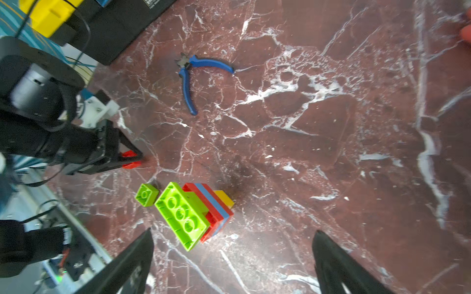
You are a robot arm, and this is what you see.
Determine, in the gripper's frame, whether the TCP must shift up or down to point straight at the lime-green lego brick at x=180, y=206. Down.
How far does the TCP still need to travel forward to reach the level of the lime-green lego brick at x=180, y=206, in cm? 7.2 centimetres.
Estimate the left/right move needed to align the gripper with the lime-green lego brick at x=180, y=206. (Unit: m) 0.058 metres to the left.
